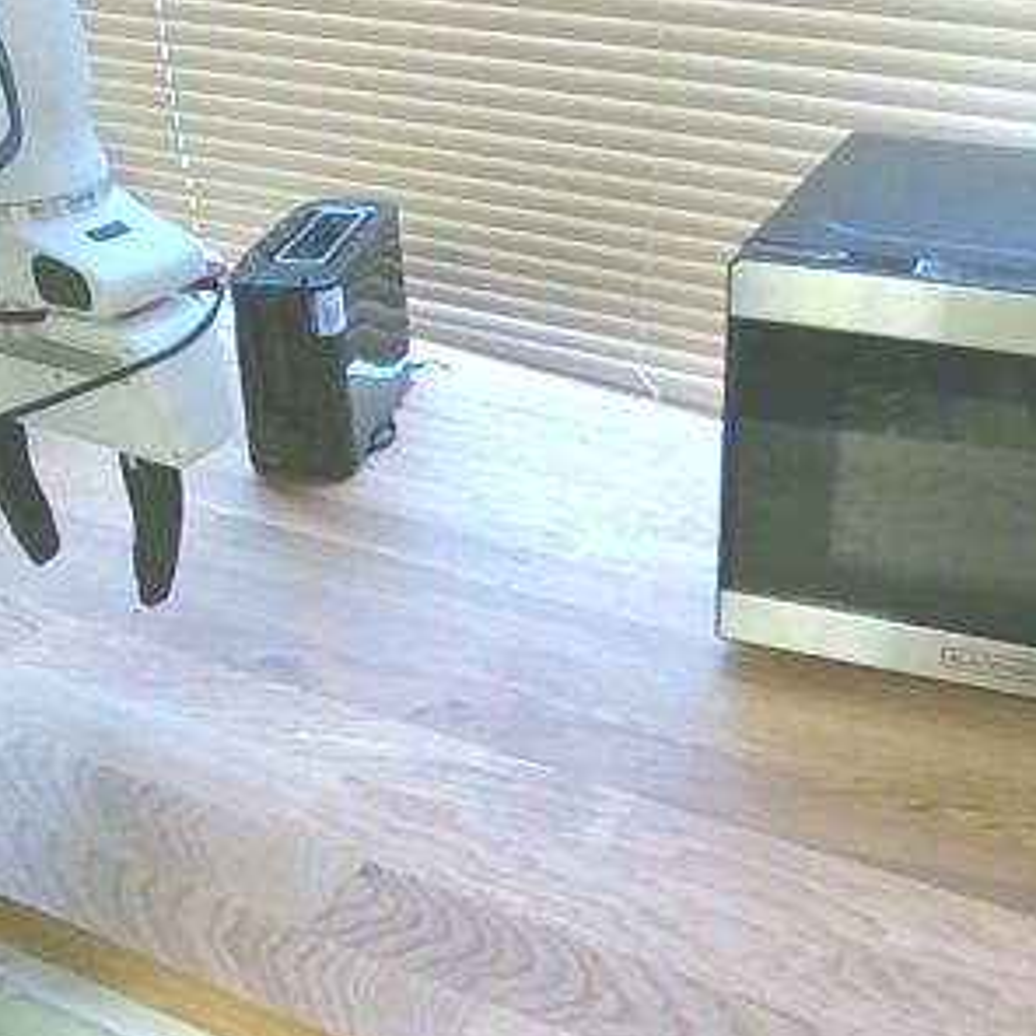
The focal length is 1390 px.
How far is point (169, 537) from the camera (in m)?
0.724
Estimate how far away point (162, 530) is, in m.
0.717
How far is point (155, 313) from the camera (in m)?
0.639
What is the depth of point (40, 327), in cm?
65.7
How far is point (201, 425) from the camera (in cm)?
65.8
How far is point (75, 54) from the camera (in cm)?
61.3
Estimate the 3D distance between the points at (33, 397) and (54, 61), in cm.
16.8
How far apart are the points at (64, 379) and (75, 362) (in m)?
0.012
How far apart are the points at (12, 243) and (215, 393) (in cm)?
10.8
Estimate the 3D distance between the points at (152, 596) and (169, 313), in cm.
16.6
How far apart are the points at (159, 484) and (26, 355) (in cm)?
8.7
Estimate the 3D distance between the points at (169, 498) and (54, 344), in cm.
9.3
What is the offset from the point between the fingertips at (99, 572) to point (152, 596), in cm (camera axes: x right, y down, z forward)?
3.9, 1.3, -2.8
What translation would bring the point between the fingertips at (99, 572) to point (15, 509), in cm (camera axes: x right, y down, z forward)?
-4.2, -3.4, -0.9
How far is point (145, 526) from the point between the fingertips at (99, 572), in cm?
7.4
